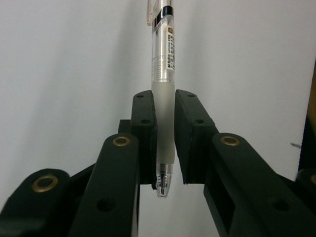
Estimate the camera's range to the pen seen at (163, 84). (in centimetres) 10.5 centimetres
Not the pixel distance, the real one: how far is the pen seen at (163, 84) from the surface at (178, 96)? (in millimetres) 9 millimetres
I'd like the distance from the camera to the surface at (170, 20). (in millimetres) 112 millimetres
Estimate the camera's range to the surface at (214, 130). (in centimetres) 8.3 centimetres
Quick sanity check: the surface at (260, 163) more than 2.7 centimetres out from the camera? yes
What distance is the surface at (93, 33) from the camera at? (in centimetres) 19.3 centimetres
